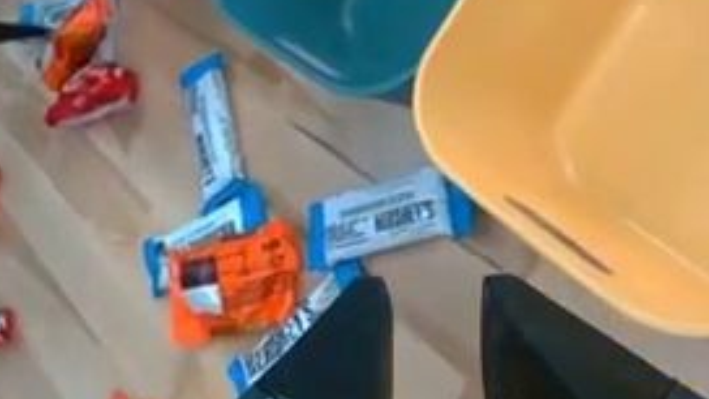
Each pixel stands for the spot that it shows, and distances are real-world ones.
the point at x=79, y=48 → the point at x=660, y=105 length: 387mm
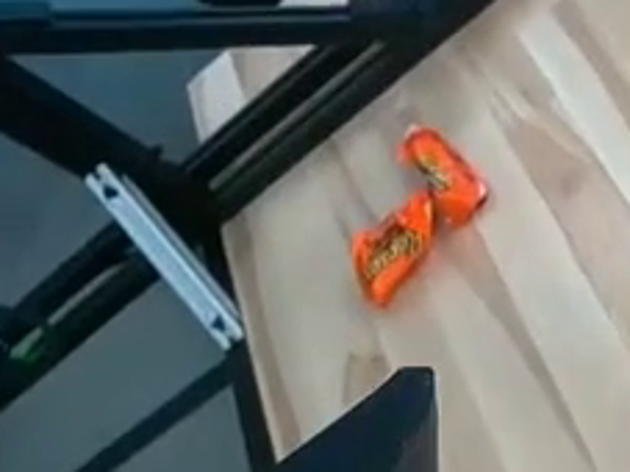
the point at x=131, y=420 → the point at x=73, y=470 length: 202mm
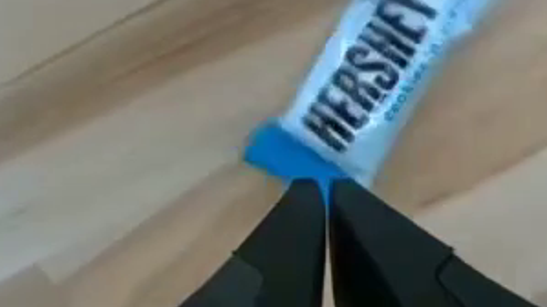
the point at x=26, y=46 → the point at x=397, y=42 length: 90mm
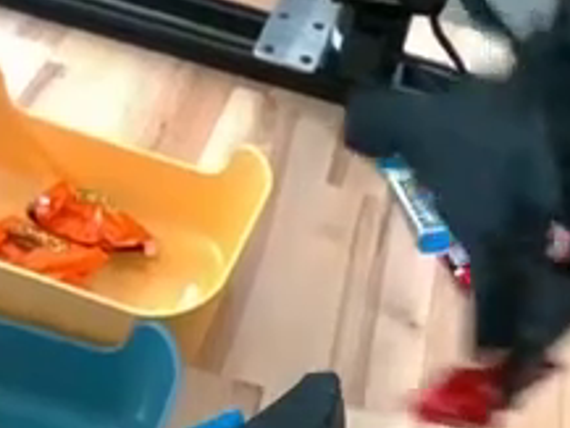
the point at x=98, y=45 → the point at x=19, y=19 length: 63mm
